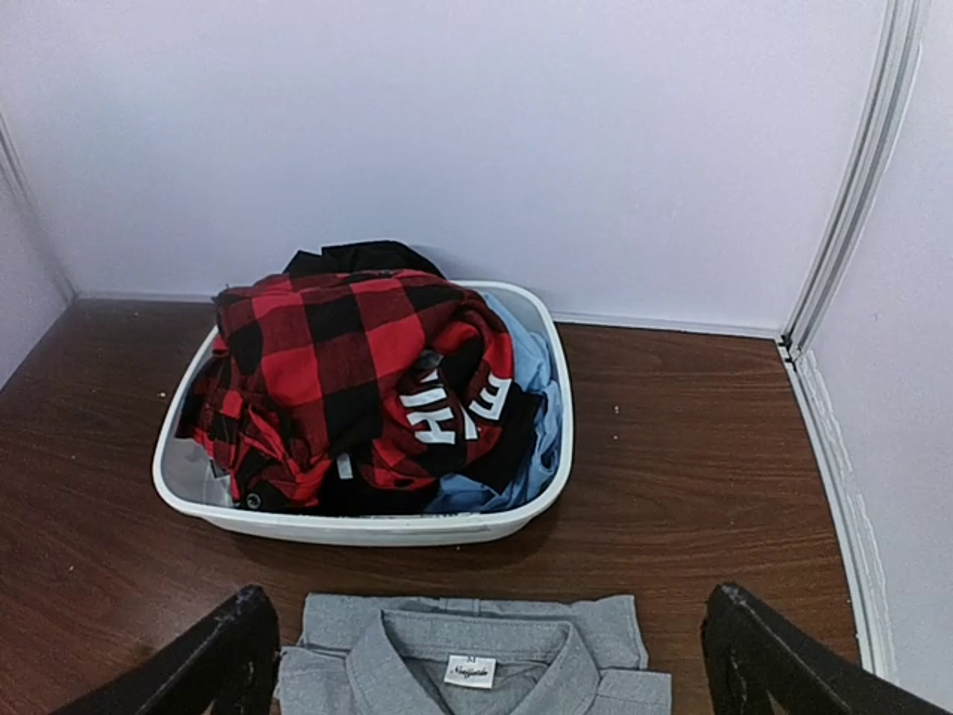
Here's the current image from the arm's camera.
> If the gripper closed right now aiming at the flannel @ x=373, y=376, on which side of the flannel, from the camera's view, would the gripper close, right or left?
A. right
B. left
A. right
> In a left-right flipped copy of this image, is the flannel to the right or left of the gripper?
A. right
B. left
A. right
